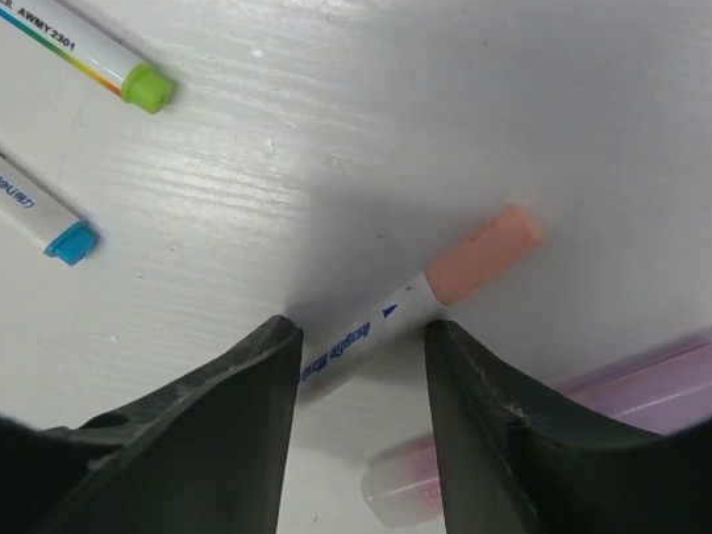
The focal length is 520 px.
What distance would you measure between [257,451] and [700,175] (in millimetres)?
121

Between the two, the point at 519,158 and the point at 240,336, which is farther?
the point at 240,336

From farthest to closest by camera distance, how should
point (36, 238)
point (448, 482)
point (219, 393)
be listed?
1. point (36, 238)
2. point (448, 482)
3. point (219, 393)

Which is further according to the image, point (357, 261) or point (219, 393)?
point (357, 261)

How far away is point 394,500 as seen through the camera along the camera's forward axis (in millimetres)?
178

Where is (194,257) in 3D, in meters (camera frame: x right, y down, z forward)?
(-0.046, -0.003, 0.148)

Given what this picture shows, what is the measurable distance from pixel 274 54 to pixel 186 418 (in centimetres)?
8.7

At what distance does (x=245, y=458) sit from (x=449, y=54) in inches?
3.81

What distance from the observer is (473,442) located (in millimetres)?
89

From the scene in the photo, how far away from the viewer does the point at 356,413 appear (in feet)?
0.539

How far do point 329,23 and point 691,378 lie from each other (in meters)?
0.128

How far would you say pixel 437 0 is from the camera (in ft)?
0.376

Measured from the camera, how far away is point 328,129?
5.07 inches

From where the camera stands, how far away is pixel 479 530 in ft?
0.278

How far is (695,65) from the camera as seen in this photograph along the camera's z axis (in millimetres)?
114

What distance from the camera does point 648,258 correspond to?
0.438ft

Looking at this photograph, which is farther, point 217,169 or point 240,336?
point 240,336

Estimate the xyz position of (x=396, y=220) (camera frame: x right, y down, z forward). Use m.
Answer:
(0.011, -0.012, 0.137)

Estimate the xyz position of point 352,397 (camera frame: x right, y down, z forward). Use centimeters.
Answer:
(-0.1, 4.1, 16.2)

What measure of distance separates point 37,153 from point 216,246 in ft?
0.174

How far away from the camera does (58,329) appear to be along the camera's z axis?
6.44 inches

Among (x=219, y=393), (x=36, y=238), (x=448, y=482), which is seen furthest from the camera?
(x=36, y=238)

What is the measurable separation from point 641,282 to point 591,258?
16 millimetres
